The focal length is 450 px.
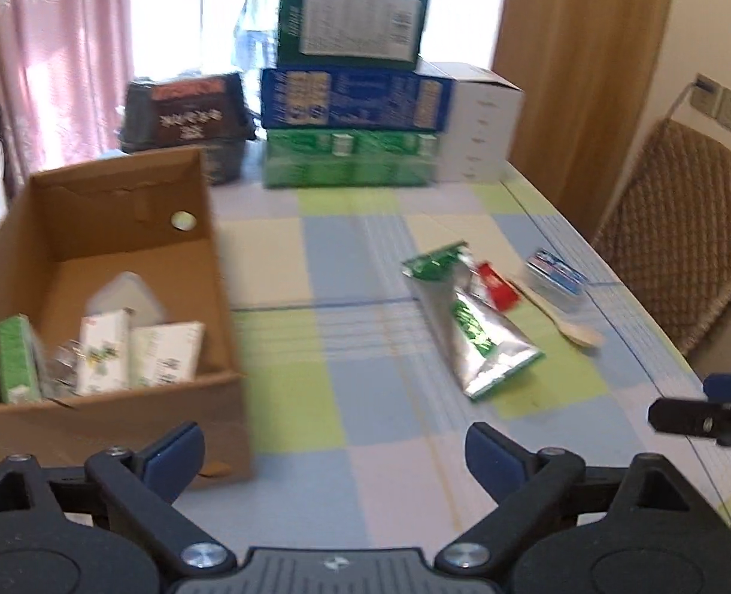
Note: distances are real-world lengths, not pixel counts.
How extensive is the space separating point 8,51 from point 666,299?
2.048m

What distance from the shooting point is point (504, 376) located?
0.393 meters

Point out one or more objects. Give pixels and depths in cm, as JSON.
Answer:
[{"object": "cardboard box", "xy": [105, 320], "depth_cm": 31.5}]

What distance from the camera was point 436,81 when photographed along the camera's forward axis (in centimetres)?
58.2

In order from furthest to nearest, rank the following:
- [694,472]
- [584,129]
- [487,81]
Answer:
1. [584,129]
2. [487,81]
3. [694,472]

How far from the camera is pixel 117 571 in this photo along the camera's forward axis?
1.86 inches

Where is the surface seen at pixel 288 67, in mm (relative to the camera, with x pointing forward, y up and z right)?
(526, 302, -97)

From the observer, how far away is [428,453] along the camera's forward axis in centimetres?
34.8

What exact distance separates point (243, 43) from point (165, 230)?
1527 millimetres

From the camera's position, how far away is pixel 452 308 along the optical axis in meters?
0.436

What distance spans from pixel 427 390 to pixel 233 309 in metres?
0.211

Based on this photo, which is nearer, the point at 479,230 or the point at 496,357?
the point at 496,357

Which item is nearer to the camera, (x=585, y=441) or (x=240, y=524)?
(x=240, y=524)

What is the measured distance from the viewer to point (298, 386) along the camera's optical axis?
385mm

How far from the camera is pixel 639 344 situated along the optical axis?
0.485 meters

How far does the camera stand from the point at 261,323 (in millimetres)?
437

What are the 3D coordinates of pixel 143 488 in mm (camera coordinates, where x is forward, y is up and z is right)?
(74, -37, -43)

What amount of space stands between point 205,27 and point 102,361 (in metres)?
1.586
